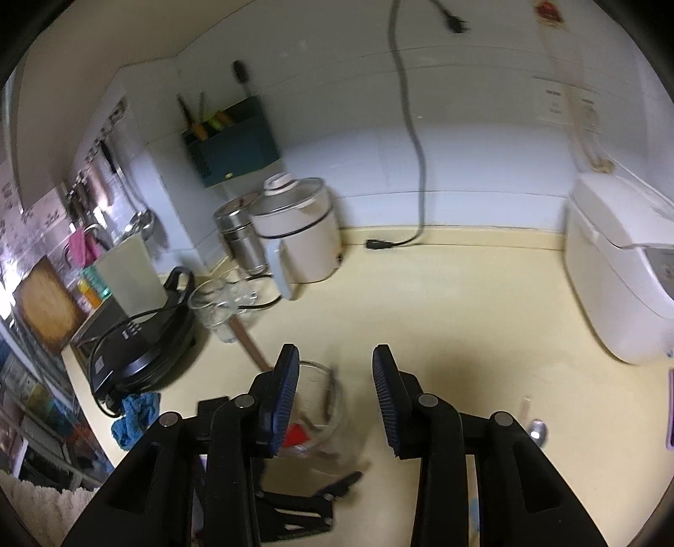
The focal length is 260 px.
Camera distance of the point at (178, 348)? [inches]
Roughly 16.7 inches from the viewpoint.

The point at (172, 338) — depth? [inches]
Approximately 16.5 inches.

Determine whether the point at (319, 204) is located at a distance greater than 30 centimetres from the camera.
Yes

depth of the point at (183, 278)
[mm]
Around 559 millimetres.

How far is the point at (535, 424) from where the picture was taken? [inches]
The camera is 8.3 inches from the point at (535, 424).

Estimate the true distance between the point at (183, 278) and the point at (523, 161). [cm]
My estimate is 78.9 centimetres.

